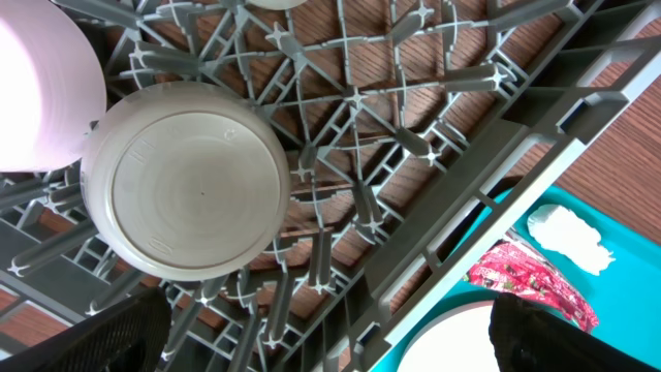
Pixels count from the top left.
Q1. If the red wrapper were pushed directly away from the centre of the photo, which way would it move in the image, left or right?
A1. Right.

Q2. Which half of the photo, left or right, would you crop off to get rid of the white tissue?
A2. Right.

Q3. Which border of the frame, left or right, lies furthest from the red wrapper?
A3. Left.

